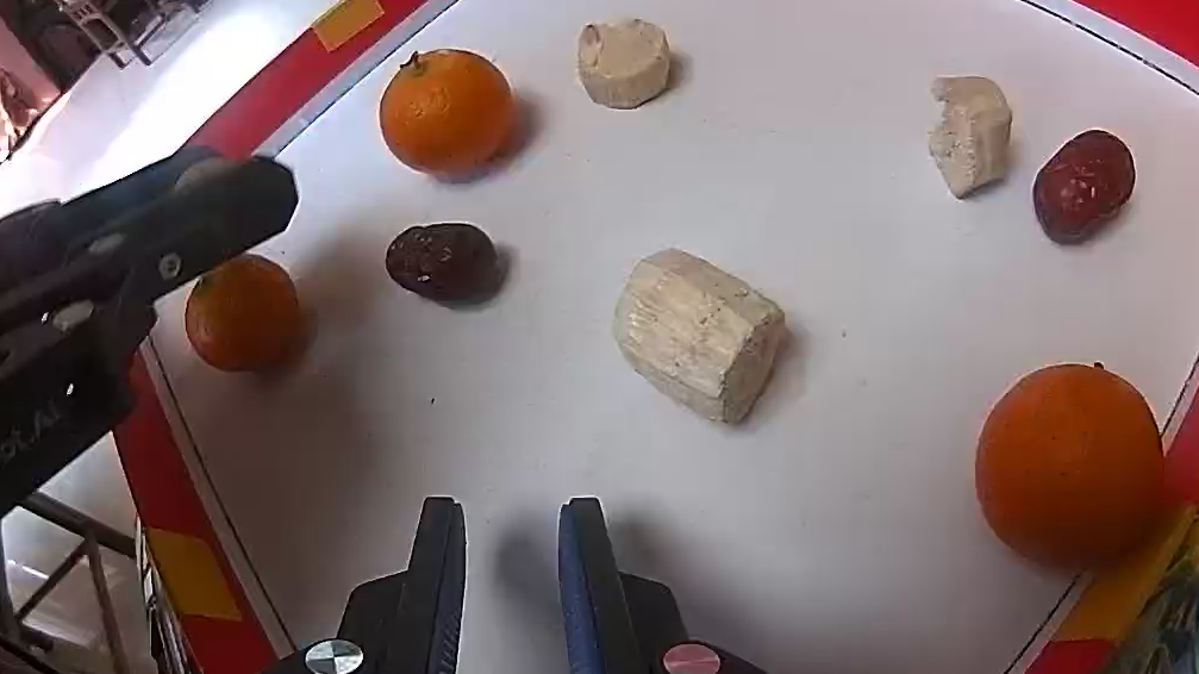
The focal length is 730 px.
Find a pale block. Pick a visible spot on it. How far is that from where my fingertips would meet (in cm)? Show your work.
Where the fingertips would meet: pixel (508, 533), depth: about 12.9 cm
Pale block: pixel (697, 335), depth: about 12.0 cm
Forward = object depth - fingertip depth = 12.0 - 12.9 = -0.9 cm
Right of the fingertips: about 3.2 cm
Down from the fingertips: about -3.6 cm
Straight-line distance = sqrt(forward^2 + right^2 + down^2) = sqrt((-0.9)^2 + 3.2^2 + (-3.6)^2) = 4.9 cm
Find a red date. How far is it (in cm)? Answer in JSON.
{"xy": [1084, 186], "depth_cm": 11.1}
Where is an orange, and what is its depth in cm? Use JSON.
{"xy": [1069, 466], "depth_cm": 8.1}
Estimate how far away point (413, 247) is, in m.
0.17
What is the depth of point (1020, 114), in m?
0.14
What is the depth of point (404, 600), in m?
0.09
